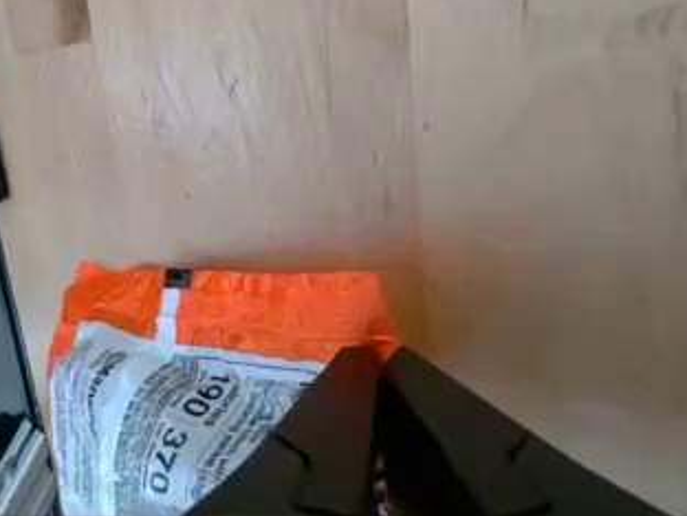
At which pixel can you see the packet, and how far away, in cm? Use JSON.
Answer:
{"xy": [201, 404], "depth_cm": 12.6}

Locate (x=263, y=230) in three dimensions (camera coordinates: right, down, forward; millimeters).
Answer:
(-16, -6, 143)

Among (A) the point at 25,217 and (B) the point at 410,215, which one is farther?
(A) the point at 25,217

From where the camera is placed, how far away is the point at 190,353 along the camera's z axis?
0.447 feet

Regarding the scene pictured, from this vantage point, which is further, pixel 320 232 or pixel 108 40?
pixel 108 40

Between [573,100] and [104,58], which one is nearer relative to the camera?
[573,100]

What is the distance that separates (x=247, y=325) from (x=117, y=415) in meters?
0.032

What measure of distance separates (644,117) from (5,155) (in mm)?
204

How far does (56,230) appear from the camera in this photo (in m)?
0.213

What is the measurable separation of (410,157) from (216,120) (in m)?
0.050

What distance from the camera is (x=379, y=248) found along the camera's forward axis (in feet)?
0.402

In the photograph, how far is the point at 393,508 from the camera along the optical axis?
3.75 inches

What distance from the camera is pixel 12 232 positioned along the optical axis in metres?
0.241

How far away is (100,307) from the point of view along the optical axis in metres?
0.161

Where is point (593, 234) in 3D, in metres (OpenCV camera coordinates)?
(0.033, -0.003, 0.095)

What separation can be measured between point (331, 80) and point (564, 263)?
0.161 feet

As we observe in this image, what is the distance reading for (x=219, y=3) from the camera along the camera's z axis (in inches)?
5.28

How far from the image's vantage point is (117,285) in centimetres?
16.1
